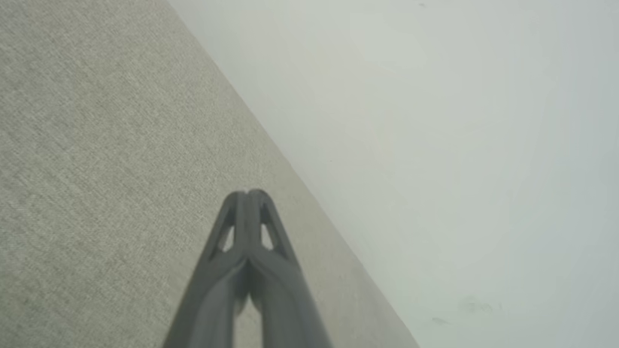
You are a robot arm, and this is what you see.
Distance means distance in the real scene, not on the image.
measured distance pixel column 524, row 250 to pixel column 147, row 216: 83.5 cm.
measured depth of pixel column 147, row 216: 21.1 cm.
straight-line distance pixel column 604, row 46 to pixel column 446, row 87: 22.9 cm.
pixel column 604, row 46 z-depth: 58.9 cm.
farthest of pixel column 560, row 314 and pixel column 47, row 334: Pixel column 560, row 314.
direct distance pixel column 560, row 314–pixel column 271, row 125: 84.0 cm.
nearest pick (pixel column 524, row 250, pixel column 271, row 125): Pixel column 271, row 125.
